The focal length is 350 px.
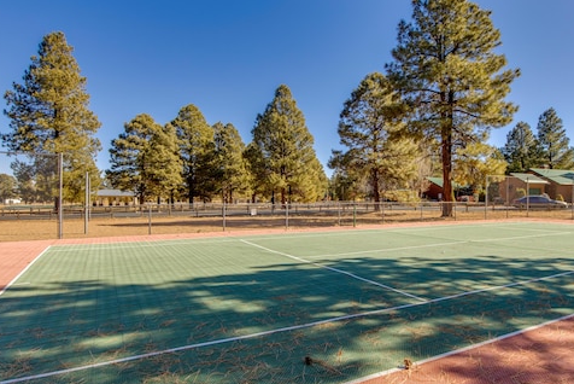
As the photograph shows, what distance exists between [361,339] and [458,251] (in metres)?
6.02

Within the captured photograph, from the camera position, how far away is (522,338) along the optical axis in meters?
3.07

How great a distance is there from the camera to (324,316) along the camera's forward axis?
3.81 metres

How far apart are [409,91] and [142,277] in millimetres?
17492

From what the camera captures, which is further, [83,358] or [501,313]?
[501,313]

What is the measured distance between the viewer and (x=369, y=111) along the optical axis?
82.7 feet

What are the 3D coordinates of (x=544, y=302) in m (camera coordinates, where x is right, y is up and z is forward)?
(3.23, -1.38, 4.11)

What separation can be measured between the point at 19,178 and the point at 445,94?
67.0ft

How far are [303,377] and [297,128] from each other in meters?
26.6

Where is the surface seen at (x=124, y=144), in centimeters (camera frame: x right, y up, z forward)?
(-1435, 424, 3199)

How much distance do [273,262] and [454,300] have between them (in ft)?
12.5

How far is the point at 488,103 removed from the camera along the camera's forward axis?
17614mm

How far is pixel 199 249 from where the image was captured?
932cm

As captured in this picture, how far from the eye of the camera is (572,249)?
26.9ft

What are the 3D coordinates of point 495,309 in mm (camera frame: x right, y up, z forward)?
(2449, -1381, 3895)

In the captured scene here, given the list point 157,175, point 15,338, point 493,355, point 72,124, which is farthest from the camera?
point 157,175

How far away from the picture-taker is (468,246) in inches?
348

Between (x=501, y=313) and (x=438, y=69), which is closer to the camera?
(x=501, y=313)

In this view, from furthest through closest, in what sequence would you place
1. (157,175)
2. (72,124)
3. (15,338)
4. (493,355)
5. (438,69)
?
(157,175), (72,124), (438,69), (15,338), (493,355)

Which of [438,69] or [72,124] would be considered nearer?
[438,69]

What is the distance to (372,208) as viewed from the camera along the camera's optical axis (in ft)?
81.6

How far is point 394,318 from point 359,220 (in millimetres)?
15621

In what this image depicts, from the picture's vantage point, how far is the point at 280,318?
3812 mm
